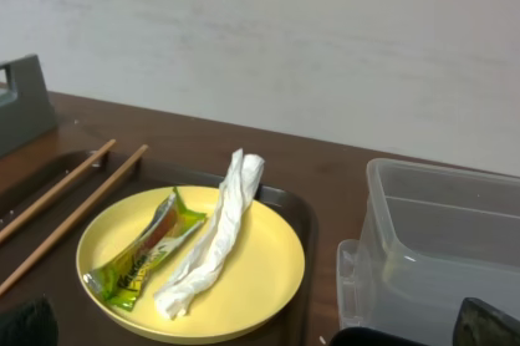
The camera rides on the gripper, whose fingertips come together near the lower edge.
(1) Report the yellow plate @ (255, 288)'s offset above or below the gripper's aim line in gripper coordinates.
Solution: down 14cm
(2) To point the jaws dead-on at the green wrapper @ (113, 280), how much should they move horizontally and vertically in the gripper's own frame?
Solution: left 10cm, then down 12cm
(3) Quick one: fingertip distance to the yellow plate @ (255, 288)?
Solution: 24cm
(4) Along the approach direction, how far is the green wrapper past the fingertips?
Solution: 17cm
